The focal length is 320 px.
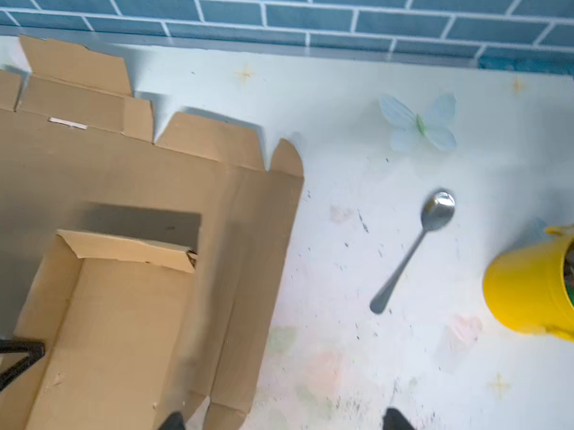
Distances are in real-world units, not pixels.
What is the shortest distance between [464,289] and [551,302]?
10.2 cm

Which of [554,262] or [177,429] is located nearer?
[177,429]

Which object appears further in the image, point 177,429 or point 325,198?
point 325,198

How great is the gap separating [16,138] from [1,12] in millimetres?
218

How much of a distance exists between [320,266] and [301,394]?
0.14 m

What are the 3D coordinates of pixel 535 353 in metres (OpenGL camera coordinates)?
(0.290, -0.152, -0.371)

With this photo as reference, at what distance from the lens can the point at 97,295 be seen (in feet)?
1.27

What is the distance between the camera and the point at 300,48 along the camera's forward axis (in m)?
0.52

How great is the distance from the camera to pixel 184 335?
0.37 meters

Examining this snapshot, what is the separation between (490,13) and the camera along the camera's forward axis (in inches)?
17.35

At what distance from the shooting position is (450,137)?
0.45 metres

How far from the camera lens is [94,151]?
17.44 inches

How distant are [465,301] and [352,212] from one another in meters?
0.17

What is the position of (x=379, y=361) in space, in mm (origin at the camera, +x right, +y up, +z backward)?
(108, -162, -367)

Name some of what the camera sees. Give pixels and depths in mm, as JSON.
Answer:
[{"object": "spoon", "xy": [413, 251], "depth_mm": 404}, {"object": "box", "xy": [111, 321], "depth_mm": 377}]

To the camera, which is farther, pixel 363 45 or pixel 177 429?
pixel 363 45

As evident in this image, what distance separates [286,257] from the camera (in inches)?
15.88

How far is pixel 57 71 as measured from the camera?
466mm
